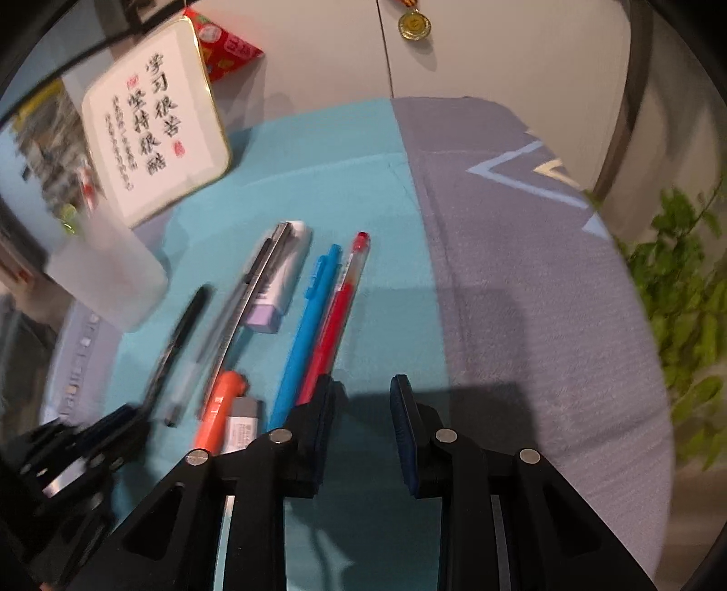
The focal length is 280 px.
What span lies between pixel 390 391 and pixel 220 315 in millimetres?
117

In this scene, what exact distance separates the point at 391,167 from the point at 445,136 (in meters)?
0.081

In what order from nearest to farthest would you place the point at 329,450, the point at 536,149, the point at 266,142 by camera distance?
the point at 329,450, the point at 536,149, the point at 266,142

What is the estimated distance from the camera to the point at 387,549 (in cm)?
8.6

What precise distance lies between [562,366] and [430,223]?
0.385 feet

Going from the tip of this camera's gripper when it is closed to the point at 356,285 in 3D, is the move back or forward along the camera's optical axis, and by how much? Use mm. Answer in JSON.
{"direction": "forward", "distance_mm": 26}

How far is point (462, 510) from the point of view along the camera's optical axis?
4.8 centimetres

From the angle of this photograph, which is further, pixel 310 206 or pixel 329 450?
pixel 310 206

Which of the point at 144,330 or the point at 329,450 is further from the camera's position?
the point at 144,330

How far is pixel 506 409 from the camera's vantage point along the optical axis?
11.0 centimetres

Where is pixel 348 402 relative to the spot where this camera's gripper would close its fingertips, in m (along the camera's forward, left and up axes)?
(-0.004, 0.007, -0.006)

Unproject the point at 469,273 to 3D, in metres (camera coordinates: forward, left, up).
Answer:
(0.149, -0.061, 0.021)

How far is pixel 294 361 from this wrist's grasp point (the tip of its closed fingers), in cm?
3.6

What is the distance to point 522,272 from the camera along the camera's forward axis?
0.143m

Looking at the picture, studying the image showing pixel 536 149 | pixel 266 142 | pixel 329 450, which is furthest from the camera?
pixel 266 142

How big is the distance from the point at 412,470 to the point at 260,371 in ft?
0.324

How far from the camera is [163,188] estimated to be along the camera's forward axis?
24.5 cm

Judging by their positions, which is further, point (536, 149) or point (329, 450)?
point (536, 149)

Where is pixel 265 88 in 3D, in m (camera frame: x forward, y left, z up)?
(0.411, 0.194, 0.450)

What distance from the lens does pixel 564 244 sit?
147mm

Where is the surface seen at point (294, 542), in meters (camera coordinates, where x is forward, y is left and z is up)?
(0.092, 0.030, -0.105)

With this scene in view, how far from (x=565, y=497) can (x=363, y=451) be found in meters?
0.086

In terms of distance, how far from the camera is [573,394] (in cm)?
10.4

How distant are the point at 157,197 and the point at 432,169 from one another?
304 millimetres

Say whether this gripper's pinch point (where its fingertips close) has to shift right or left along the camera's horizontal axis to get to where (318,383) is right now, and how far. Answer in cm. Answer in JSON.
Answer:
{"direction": "left", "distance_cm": 1.8}

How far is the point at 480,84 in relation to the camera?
368mm

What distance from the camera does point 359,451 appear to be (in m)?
0.112
